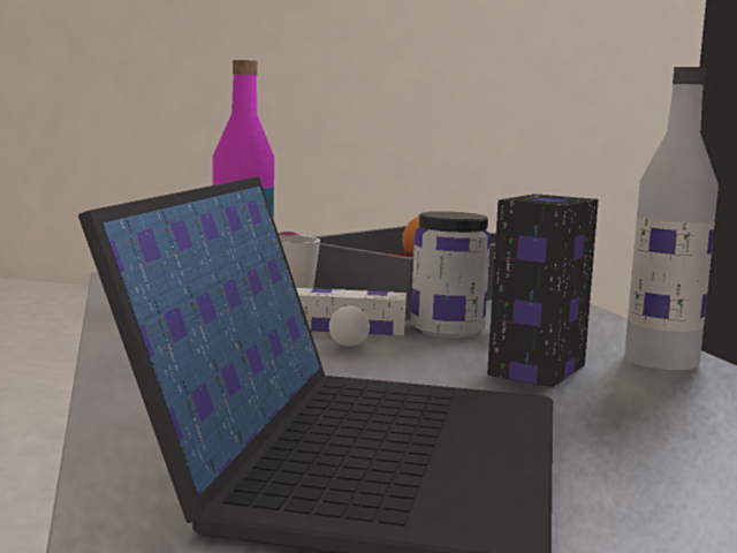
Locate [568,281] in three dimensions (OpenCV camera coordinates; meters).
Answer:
(0.185, 0.005, 0.855)

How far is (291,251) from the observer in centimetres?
109.6

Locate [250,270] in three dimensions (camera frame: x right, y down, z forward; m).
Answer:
(-0.093, -0.005, 0.725)

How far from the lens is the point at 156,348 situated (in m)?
0.543

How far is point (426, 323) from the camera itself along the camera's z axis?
1.033 metres

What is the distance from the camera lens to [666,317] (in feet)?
3.040

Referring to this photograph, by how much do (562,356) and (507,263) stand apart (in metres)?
0.103

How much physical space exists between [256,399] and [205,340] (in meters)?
0.075

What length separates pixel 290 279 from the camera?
2.664 ft

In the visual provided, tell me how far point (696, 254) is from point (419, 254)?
29.2cm

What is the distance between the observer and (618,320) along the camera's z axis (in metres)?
1.152

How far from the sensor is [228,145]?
1.107 m

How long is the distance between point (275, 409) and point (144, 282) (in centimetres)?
18.3

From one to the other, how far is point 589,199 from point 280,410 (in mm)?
381

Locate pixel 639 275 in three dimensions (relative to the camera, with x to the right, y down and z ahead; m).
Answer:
(0.277, -0.001, 0.942)

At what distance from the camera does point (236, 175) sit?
110.5 centimetres

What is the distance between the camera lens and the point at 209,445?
22.56 inches

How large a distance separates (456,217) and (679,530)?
516 mm
